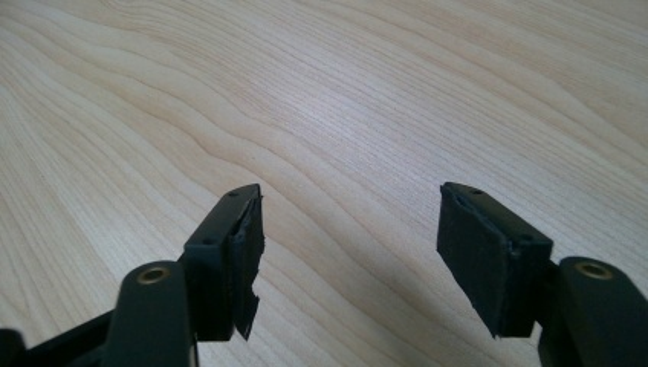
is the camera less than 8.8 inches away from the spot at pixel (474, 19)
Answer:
yes
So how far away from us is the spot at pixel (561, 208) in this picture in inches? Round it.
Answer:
5
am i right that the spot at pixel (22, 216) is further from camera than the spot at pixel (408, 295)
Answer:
yes
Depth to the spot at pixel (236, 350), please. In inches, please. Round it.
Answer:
5
